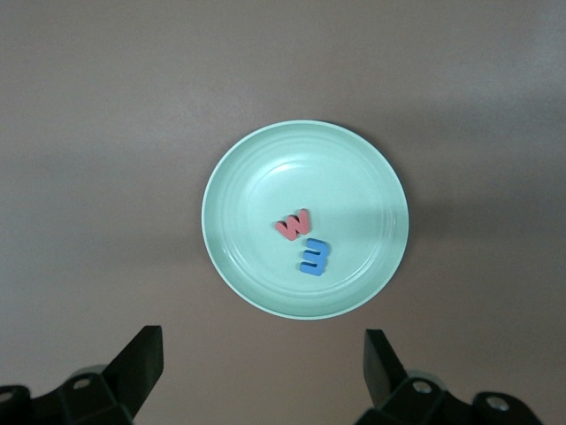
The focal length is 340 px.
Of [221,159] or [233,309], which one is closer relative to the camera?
[221,159]

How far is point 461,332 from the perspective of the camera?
1.202ft

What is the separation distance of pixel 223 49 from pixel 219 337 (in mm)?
315

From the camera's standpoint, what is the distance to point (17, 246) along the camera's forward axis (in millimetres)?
409

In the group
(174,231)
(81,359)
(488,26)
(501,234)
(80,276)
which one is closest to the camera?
(488,26)

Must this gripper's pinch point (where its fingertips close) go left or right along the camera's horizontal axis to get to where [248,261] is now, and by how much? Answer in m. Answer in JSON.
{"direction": "left", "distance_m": 0.029}

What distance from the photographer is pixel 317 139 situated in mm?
323

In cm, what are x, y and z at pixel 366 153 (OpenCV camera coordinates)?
(7.3, -5.7, 31.1)

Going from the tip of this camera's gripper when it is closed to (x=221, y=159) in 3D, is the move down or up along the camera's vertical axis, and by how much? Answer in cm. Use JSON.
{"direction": "up", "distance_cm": 11.5}

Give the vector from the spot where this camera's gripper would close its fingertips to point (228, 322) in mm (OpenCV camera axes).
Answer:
(-56, 62, 236)

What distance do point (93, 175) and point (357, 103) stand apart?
0.290m

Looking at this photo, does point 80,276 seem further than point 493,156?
Yes

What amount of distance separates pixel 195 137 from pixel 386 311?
27.4 cm

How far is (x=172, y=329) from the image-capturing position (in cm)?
41.2

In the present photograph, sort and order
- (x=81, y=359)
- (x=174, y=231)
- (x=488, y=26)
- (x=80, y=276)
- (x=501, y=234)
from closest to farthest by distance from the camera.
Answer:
(x=488, y=26) < (x=501, y=234) < (x=174, y=231) < (x=80, y=276) < (x=81, y=359)

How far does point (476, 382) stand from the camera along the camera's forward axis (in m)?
0.379

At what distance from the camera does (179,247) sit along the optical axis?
38.3cm

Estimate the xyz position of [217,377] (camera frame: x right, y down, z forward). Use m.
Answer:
(-0.084, 0.199, 0.422)

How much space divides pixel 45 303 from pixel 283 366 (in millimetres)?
307

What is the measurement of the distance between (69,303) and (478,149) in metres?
0.491

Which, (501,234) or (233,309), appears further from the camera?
(233,309)

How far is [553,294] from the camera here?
1.126ft

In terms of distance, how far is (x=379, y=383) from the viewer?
0.124 meters

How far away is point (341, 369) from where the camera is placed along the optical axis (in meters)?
0.397

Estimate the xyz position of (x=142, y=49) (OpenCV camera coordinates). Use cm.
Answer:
(-14.0, -16.4, 33.4)

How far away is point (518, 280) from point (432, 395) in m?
0.311

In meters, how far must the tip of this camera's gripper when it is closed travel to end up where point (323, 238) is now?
0.199
